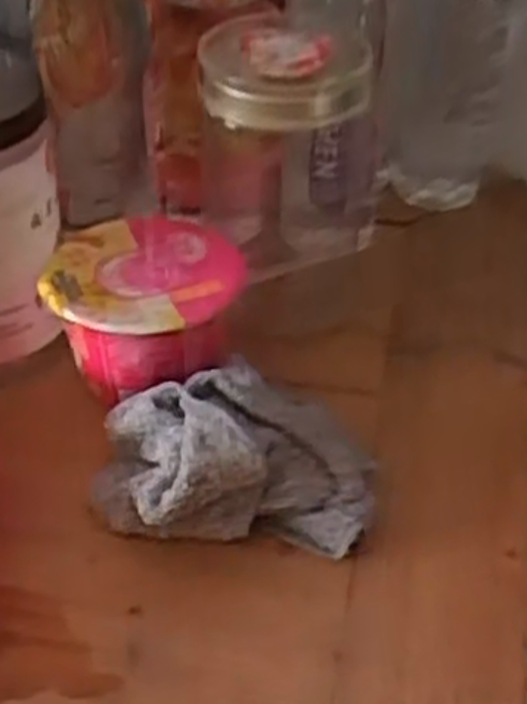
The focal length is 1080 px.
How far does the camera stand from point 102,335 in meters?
0.526

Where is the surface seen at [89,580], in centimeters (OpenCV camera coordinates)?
(-7.9, 10.4, 48.9)

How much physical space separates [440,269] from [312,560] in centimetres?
25.5

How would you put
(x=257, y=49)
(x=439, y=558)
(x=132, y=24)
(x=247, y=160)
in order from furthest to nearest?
(x=247, y=160)
(x=132, y=24)
(x=257, y=49)
(x=439, y=558)

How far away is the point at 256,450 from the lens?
0.502 m

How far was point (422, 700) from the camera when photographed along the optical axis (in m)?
0.442

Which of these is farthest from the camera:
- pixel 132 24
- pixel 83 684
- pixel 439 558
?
pixel 132 24

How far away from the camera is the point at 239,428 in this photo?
50.5 cm

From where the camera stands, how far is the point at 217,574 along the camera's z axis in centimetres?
49.1

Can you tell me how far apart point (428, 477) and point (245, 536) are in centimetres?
10.1

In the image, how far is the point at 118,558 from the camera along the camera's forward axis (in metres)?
0.497

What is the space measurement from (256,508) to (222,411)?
0.158ft

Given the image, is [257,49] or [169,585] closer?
[169,585]

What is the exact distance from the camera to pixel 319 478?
50.7 centimetres

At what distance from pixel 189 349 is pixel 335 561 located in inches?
5.16

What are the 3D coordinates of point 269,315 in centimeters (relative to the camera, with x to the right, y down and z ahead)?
(0.3, -2.0, 61.4)

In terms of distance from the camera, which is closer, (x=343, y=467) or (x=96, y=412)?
(x=343, y=467)

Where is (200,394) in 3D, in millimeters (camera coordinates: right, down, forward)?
(-30, 20, 509)

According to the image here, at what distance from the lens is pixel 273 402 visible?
532mm

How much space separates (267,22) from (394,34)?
0.121m

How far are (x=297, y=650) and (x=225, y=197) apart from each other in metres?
0.345

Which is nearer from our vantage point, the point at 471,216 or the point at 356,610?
the point at 356,610

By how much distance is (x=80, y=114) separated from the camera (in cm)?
63.2
